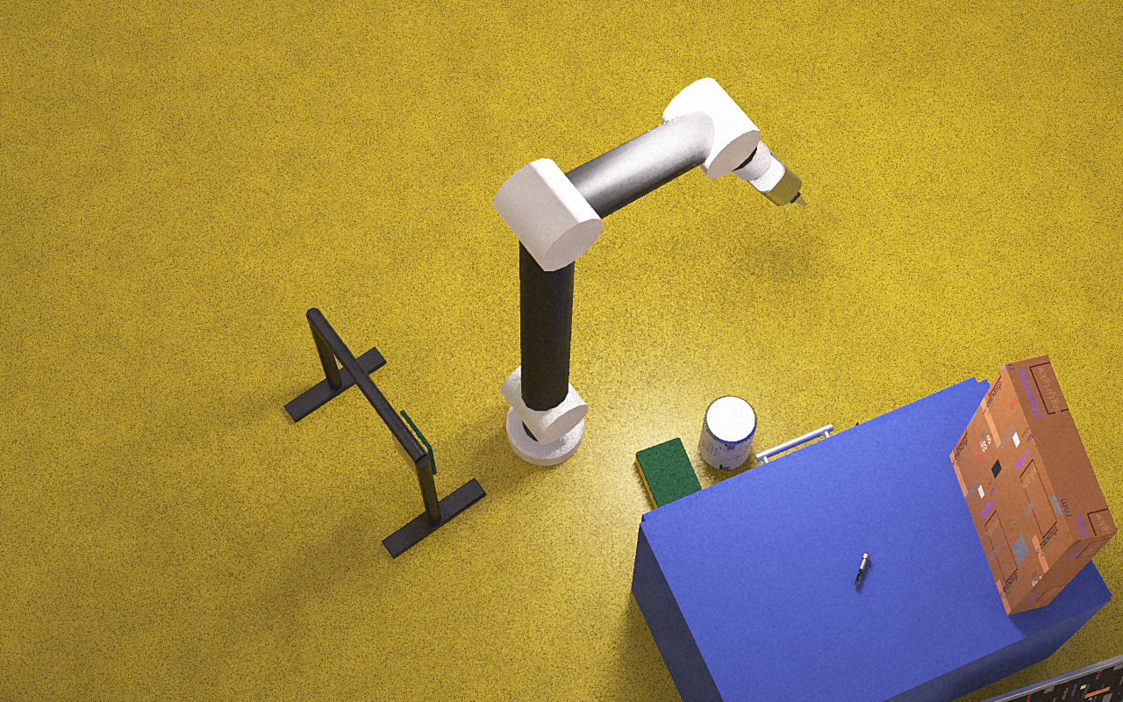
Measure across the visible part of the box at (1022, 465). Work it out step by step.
Real size: about 24.9 cm
Edge pixels: (992, 382), (1066, 584)
Apparent size = sqrt((1066 - 992)^2 + (584 - 382)^2) = 215 px
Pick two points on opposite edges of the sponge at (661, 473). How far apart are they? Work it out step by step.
Real size: about 7.0 cm
Edge pixels: (644, 481), (689, 462)
Apparent size = sqrt((689 - 644)^2 + (481 - 462)^2) = 49 px
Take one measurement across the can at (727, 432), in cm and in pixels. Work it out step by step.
Real size: about 7.1 cm
Edge pixels: (702, 426), (752, 439)
Apparent size = sqrt((752 - 702)^2 + (439 - 426)^2) = 52 px
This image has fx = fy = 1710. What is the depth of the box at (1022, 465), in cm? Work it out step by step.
Distance from the camera = focal length * real size / apparent size = 1710 * 24.9 / 215 = 198.0 cm
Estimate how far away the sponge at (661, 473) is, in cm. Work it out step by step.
Distance from the camera = focal length * real size / apparent size = 1710 * 7.0 / 49 = 244.3 cm
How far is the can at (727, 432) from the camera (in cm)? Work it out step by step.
Distance from the camera = focal length * real size / apparent size = 1710 * 7.1 / 52 = 233.5 cm
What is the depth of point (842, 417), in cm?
249.1
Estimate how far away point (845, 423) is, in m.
2.487
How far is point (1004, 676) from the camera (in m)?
2.331
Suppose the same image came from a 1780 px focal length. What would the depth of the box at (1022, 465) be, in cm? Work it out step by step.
Distance from the camera = focal length * real size / apparent size = 1780 * 24.9 / 215 = 206.1 cm
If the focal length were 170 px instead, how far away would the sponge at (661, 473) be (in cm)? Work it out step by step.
Distance from the camera = focal length * real size / apparent size = 170 * 7.0 / 49 = 24.3 cm
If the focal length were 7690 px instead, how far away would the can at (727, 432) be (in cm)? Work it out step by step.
Distance from the camera = focal length * real size / apparent size = 7690 * 7.1 / 52 = 1050.0 cm
